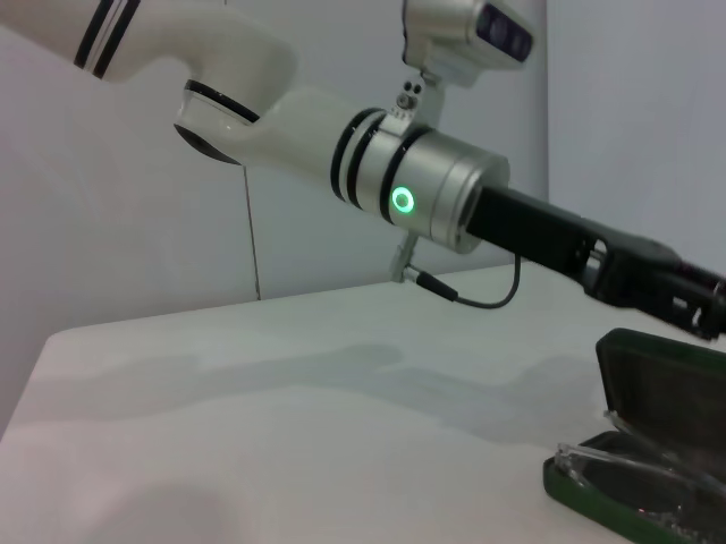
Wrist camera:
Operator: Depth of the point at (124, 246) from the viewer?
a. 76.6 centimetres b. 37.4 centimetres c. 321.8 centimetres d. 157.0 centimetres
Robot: a. 76.6 centimetres
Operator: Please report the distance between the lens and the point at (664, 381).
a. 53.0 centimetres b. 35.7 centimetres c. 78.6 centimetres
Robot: b. 35.7 centimetres
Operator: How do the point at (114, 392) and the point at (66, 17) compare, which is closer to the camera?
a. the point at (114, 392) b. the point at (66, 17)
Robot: b. the point at (66, 17)
